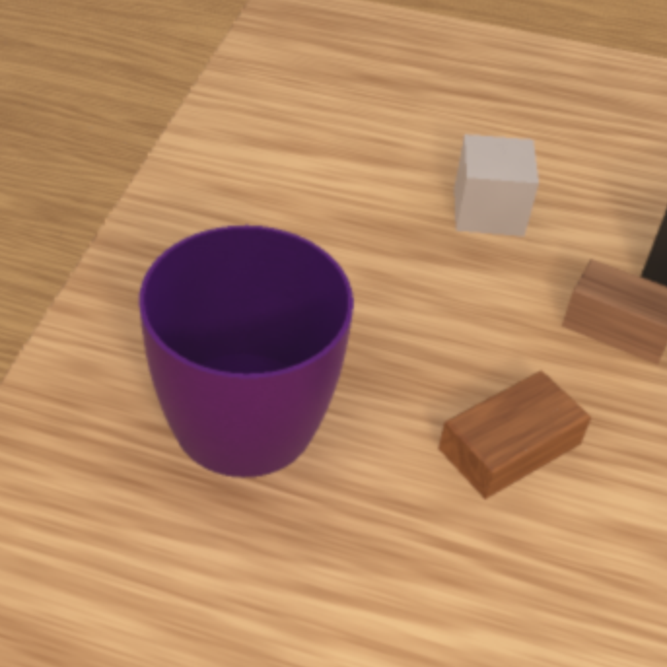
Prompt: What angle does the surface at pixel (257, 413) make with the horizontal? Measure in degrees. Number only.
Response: 86

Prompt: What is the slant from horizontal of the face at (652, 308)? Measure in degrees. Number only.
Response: 2

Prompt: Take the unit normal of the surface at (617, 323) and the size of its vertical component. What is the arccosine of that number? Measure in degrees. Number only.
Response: 90

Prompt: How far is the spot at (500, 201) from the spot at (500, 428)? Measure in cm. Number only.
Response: 14.0

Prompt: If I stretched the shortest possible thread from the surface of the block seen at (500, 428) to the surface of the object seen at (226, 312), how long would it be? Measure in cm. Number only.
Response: 4.6

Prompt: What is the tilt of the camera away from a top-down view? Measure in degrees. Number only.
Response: 43

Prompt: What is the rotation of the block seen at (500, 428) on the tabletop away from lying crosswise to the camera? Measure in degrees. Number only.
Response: 35

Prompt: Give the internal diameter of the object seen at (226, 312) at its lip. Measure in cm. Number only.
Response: 7.6

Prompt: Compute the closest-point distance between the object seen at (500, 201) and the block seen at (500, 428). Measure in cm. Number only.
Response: 10.6

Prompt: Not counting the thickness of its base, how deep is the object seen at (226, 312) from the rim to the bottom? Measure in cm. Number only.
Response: 6.6

